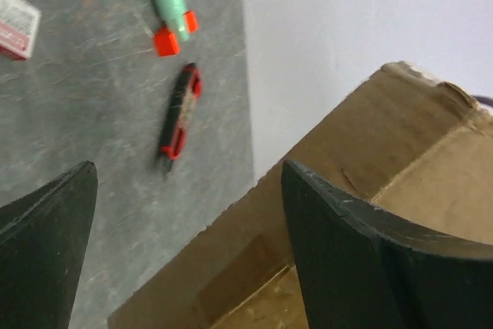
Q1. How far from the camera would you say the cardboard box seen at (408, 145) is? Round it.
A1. Roughly 0.12 m.

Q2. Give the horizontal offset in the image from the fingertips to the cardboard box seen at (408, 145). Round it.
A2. 0.07 m right.

